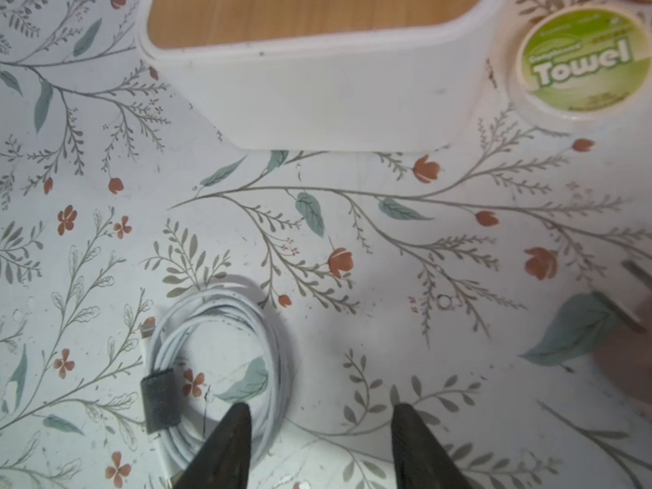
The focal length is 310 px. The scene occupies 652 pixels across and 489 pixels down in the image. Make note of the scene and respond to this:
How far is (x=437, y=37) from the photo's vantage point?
82 mm

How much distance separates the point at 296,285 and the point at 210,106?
81 millimetres

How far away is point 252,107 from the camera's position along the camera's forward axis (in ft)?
0.401

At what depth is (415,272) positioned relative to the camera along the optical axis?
0.129 metres

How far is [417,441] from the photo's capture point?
7.7 centimetres

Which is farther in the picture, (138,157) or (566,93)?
(138,157)

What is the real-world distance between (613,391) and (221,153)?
0.192 meters

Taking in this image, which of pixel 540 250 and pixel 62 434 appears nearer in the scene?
pixel 540 250

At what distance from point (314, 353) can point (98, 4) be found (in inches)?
10.89

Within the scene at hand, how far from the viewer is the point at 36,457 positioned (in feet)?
0.516

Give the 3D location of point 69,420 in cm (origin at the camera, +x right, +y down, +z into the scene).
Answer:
(-13.6, 8.7, 15.7)

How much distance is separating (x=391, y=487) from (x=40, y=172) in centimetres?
26.7

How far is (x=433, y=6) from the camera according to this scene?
84mm

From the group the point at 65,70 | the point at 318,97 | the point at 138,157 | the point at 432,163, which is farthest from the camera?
the point at 65,70

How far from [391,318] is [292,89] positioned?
0.091 m

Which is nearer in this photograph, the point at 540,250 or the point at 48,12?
the point at 540,250

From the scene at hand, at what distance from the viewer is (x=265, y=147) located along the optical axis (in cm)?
15.6

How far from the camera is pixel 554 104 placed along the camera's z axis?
0.118 m

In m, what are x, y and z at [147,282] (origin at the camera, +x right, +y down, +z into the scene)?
(-0.096, 0.019, 0.162)

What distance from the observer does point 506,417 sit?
11.1 cm

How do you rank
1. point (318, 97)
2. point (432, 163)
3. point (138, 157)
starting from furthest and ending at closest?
point (138, 157) → point (432, 163) → point (318, 97)

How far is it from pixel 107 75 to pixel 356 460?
25.8 centimetres

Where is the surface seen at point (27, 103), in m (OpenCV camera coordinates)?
(-0.218, -0.096, 0.219)
